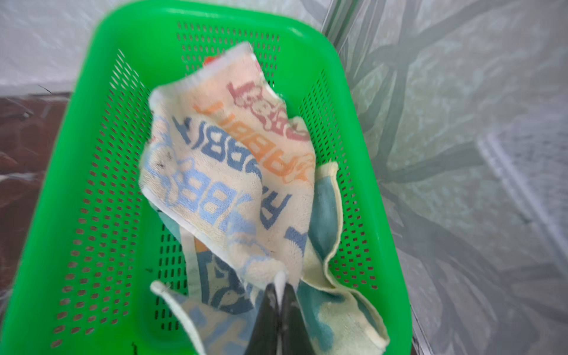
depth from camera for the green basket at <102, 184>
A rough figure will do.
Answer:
17 cm
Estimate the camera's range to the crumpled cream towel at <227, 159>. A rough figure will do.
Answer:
23 cm
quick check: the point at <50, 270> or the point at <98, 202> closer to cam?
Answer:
the point at <50, 270>
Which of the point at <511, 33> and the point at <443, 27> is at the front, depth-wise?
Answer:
the point at <511, 33>
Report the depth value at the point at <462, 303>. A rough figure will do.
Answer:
24 cm
